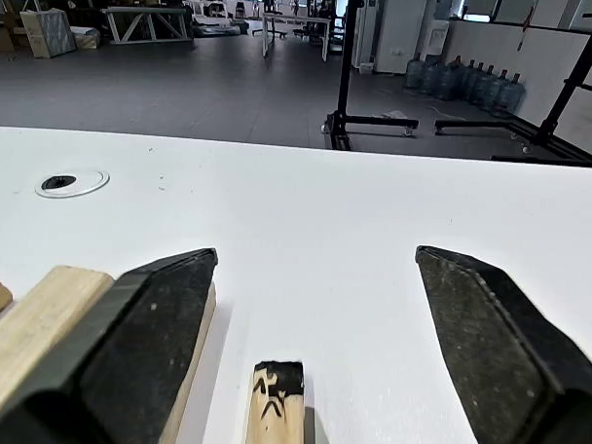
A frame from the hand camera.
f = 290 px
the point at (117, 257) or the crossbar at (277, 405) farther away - the point at (117, 257)
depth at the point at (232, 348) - 0.16 metres
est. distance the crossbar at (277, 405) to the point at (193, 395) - 0.05 metres
